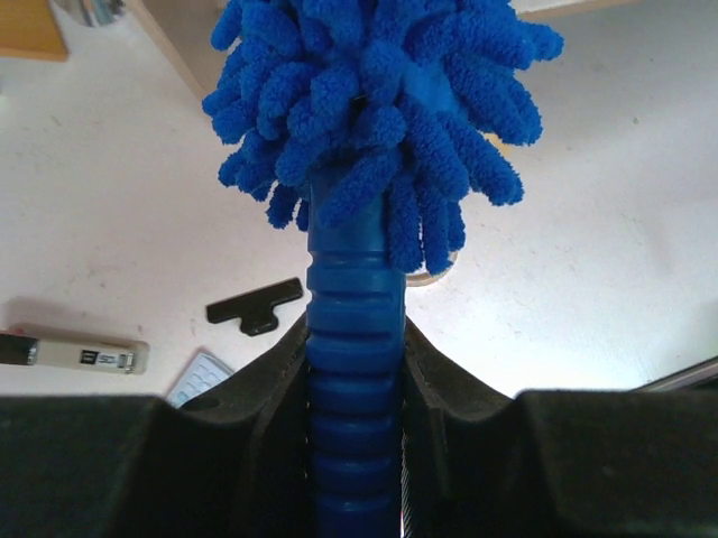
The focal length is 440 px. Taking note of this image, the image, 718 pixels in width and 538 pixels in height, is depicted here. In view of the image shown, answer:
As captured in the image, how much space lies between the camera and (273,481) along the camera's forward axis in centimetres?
7.0

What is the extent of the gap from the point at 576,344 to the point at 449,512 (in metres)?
0.428

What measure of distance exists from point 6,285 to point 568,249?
0.594 m

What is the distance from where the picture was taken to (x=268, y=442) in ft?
0.214

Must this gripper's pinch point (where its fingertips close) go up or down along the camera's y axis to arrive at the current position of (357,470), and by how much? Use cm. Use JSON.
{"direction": "down", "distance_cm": 2.9}

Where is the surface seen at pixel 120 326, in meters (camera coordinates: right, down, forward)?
(-0.249, 0.061, 0.456)

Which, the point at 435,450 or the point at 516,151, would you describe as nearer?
the point at 435,450

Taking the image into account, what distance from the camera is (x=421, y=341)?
0.116m

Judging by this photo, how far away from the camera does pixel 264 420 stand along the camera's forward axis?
2.54 inches

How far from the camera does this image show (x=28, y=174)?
1.578 ft

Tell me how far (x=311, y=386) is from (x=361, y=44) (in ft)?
0.257

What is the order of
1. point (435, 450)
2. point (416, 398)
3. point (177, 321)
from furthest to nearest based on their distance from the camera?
point (177, 321)
point (416, 398)
point (435, 450)

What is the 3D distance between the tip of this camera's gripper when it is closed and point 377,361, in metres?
0.046

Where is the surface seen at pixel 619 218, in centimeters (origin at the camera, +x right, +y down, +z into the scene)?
(27.0, -5.2, 45.3)

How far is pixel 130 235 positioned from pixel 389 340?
1.457 feet

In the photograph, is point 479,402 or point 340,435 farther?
point 340,435

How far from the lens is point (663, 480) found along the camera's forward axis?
0.099 feet

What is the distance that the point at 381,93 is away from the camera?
8.9 centimetres

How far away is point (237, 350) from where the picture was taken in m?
0.449

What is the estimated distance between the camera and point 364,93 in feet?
0.304

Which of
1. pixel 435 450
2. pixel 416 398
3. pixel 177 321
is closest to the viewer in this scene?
pixel 435 450

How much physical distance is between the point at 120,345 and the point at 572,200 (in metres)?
0.486

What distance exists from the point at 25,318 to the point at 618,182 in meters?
0.641

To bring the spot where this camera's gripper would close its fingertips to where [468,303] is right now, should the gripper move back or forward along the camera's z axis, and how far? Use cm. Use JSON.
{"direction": "forward", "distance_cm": 29.8}

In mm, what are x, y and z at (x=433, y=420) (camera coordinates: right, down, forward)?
(11, 23, 65)

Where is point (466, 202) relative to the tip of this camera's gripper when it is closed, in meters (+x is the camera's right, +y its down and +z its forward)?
(0.113, -0.087, 0.311)

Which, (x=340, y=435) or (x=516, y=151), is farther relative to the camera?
(x=516, y=151)
